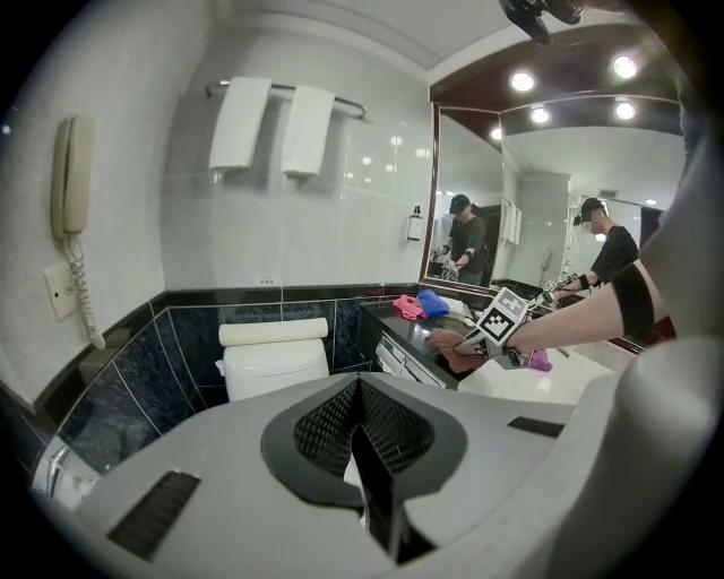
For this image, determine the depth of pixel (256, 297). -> Roughly 587mm.
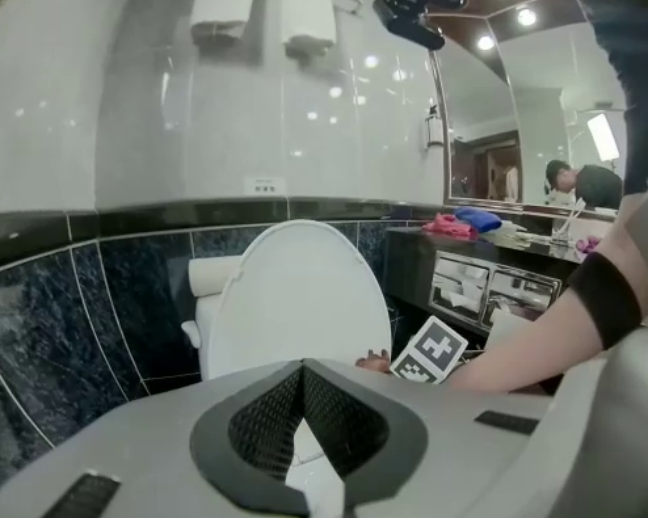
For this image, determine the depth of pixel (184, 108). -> Roughly 313mm.
